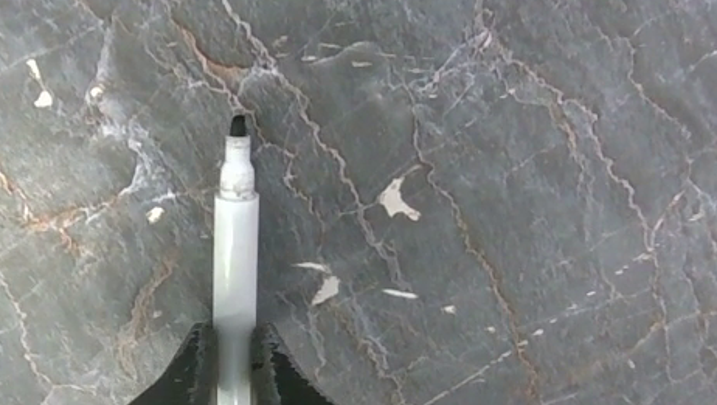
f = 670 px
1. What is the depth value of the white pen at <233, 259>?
0.14 m
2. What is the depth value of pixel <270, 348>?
0.12 m
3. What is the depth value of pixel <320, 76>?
0.14 m
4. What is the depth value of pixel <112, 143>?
0.13 m
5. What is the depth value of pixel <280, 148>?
0.14 m
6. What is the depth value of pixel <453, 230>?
0.16 m
